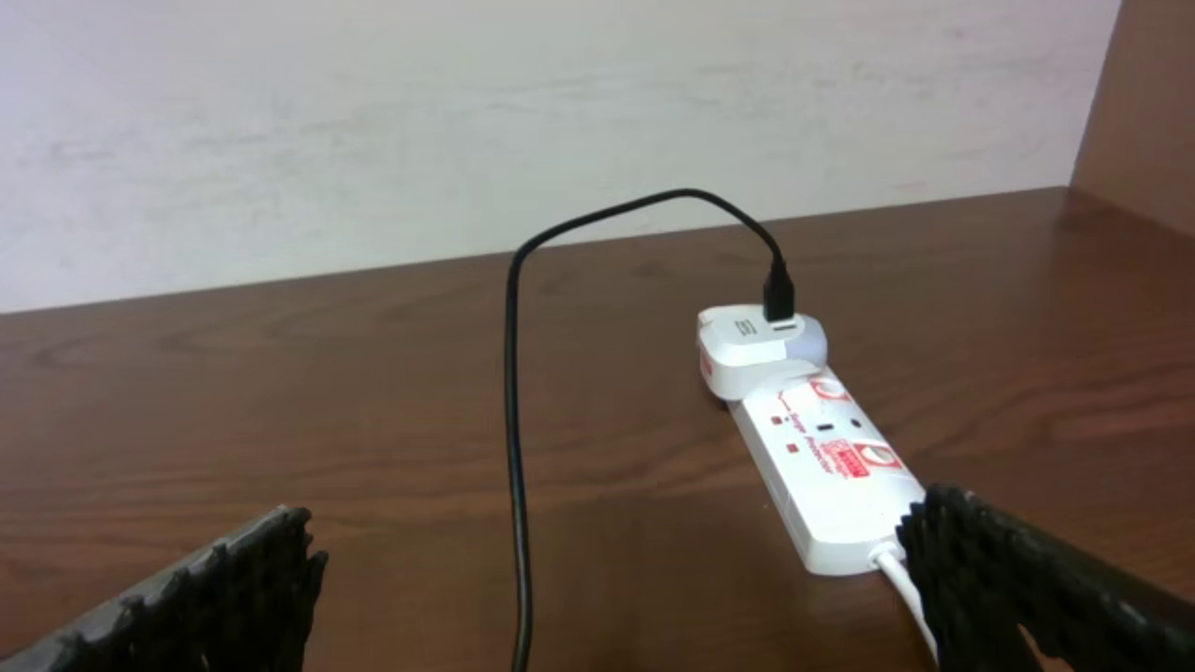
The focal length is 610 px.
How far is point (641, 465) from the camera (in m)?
0.34
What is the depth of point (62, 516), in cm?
35.1
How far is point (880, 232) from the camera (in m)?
0.58
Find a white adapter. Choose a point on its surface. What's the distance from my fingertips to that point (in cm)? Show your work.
Where the fingertips would meet: at (590, 555), depth ≈ 9.5 cm
White adapter: at (760, 353), depth ≈ 33.3 cm
Forward = object depth − fingertip depth = 33.3 − 9.5 = 23.8 cm
Right of the fingertips ≈ 9.3 cm
Down from the fingertips ≈ -2.3 cm
Distance = √(forward² + right² + down²) = √(23.8² + 9.3² + (-2.3)²) = 25.7 cm
